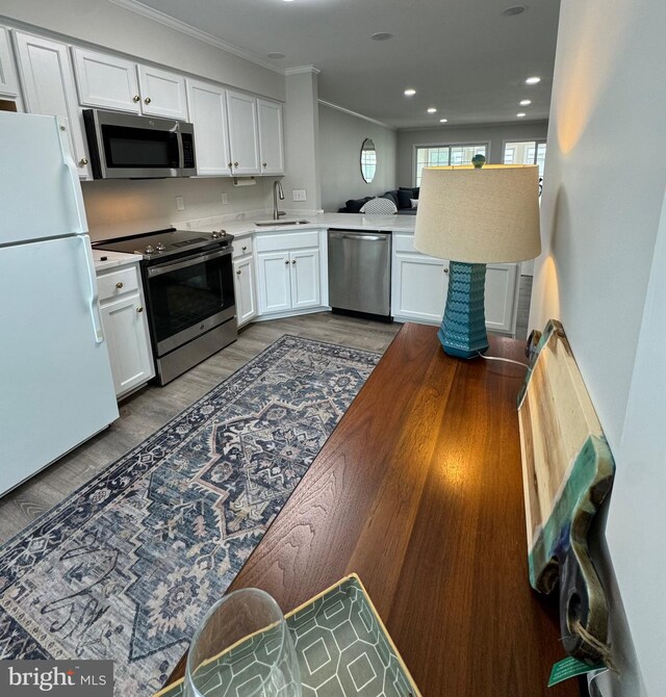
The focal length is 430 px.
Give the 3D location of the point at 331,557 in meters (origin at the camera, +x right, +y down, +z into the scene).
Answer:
(0.00, 0.34, 0.70)

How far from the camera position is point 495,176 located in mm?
1073

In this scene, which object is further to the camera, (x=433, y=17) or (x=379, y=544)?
(x=433, y=17)

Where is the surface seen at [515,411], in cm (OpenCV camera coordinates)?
(46, 16, 109)

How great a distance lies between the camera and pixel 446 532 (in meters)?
0.74

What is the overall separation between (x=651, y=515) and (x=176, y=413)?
2516 mm

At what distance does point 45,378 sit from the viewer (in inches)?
76.7

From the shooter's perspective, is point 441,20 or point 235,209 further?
point 235,209

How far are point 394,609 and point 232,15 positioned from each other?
146 inches

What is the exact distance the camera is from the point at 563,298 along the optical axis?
42.2 inches

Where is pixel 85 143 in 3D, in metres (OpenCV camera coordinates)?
(-1.48, -1.23, 2.57)

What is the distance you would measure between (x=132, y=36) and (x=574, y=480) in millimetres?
3529

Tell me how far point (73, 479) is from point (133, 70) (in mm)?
2584

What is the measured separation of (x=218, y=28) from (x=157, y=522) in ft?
11.4

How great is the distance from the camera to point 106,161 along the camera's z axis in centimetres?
262

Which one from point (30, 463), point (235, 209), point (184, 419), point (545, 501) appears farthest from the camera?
point (235, 209)

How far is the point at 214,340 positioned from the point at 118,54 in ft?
6.51

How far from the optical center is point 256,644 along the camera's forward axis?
0.49 meters

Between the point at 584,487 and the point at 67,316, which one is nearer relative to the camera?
the point at 584,487

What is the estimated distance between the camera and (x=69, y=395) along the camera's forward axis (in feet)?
6.82

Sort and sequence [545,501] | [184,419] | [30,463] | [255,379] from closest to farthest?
1. [545,501]
2. [30,463]
3. [184,419]
4. [255,379]

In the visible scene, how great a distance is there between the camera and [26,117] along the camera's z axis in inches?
68.4

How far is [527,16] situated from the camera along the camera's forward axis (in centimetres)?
315
